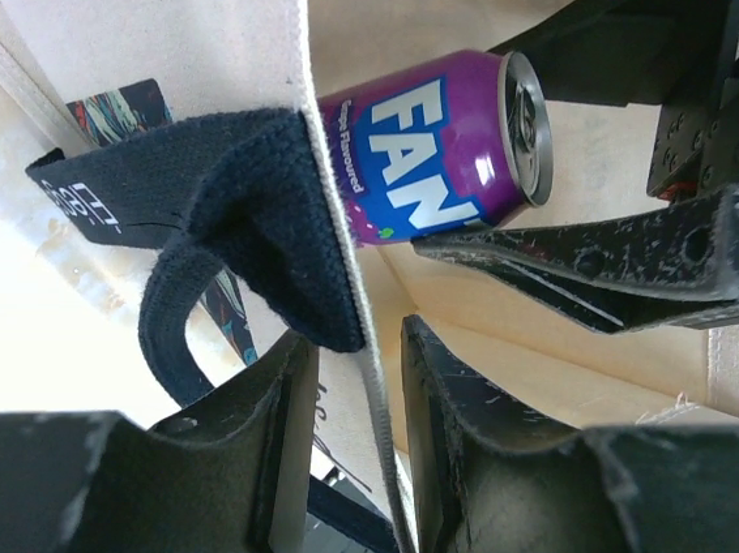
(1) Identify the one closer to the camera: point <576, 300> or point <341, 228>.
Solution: point <341, 228>
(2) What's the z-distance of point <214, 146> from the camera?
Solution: 4 inches
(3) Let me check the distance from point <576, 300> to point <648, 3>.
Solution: 4 inches
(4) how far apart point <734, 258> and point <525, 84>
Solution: 4 inches
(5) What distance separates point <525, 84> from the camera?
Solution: 7 inches
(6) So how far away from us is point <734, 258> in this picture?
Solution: 4 inches
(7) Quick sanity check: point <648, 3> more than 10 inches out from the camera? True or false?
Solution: false
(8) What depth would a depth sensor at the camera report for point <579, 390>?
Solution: 11 inches
